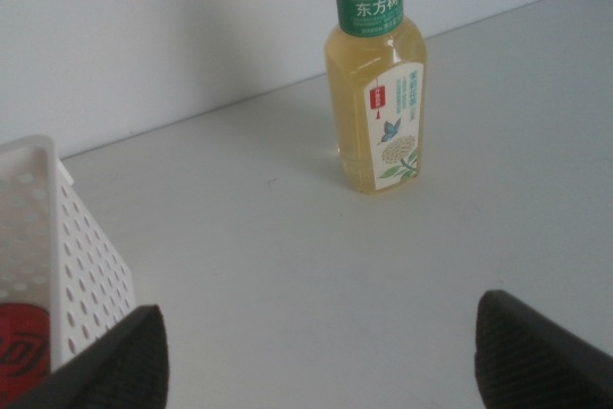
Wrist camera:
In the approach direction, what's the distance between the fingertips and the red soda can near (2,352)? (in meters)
0.172

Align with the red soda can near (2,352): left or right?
left

